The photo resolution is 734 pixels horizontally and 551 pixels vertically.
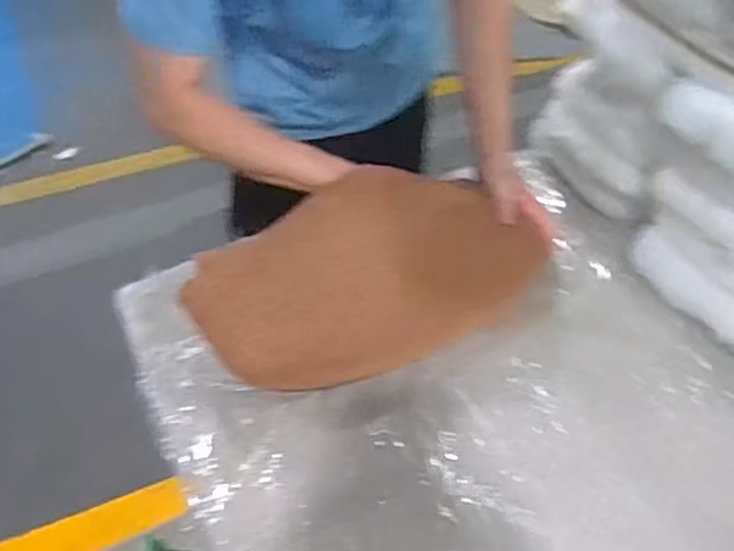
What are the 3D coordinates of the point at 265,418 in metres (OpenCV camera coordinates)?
(-0.108, 0.151, 0.765)

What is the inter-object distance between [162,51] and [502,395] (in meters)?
0.579

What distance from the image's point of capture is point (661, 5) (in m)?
0.820

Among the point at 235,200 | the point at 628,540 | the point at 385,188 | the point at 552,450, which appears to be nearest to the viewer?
the point at 628,540

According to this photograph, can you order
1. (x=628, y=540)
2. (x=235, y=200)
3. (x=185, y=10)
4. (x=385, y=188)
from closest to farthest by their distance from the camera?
(x=628, y=540), (x=185, y=10), (x=385, y=188), (x=235, y=200)

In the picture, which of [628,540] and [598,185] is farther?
[598,185]

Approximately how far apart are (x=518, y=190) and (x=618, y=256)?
0.525 ft

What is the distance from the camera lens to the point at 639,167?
92.0 centimetres

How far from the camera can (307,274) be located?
0.803 meters

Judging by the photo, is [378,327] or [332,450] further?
[378,327]

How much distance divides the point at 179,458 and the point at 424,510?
252mm

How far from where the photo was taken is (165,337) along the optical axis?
3.042ft

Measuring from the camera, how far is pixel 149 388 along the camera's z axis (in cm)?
81.8

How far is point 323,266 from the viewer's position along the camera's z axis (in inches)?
32.03

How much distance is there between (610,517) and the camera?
0.707 m

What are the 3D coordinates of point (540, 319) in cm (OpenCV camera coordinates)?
(21.3, 5.4, 88.5)

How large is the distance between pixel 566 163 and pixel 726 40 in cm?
32.0

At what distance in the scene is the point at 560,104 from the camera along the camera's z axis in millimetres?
1019

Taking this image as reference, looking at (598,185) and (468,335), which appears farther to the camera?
(598,185)

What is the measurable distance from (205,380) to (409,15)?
2.008 ft

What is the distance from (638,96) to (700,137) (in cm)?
15.5

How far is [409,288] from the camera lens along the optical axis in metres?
0.845

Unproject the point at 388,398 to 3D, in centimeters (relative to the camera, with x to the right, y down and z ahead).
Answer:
(2.3, 13.2, 78.2)
